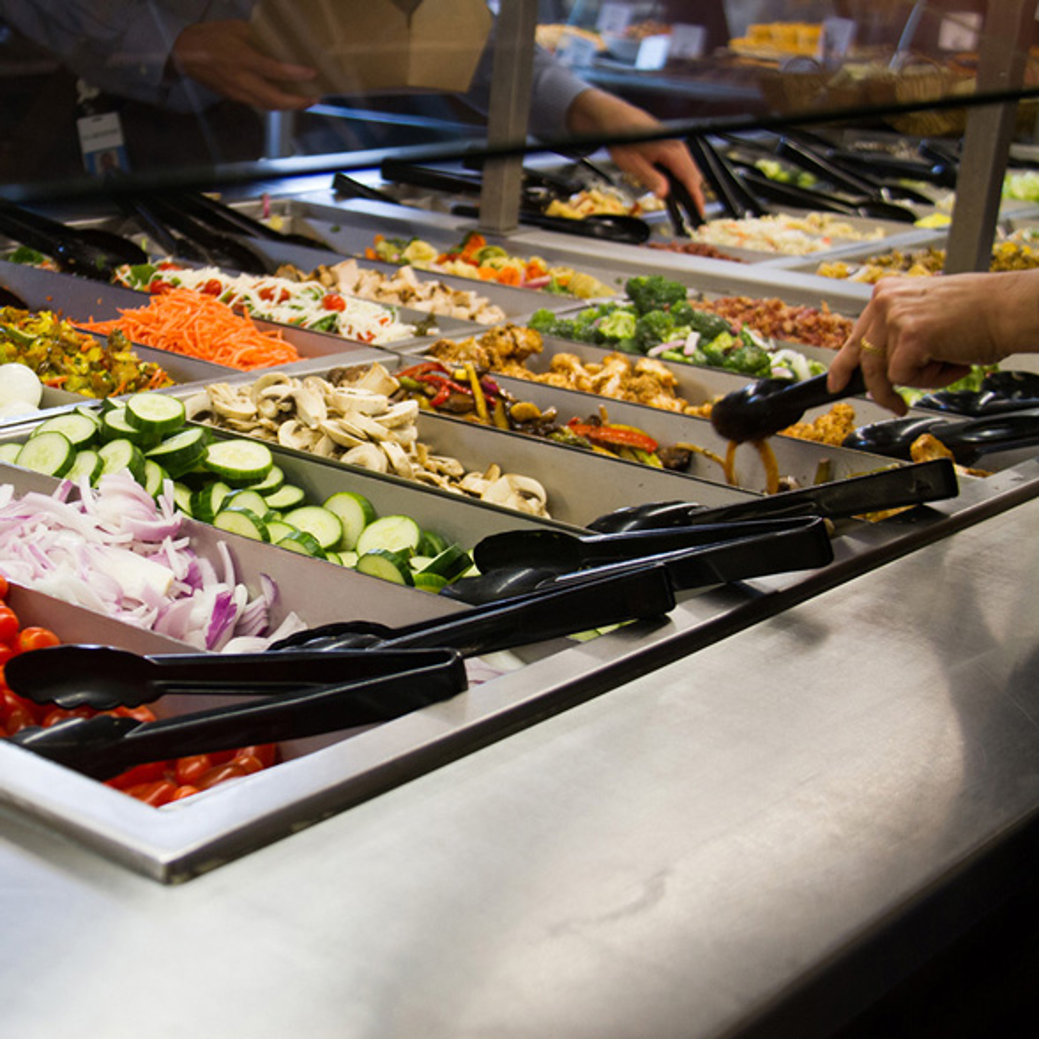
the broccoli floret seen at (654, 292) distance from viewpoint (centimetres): 175.1
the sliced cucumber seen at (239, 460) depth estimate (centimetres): 130.7
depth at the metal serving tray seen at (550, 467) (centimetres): 137.7
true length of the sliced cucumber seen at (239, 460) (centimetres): 4.3
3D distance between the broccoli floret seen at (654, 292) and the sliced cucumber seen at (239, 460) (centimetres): 55.5
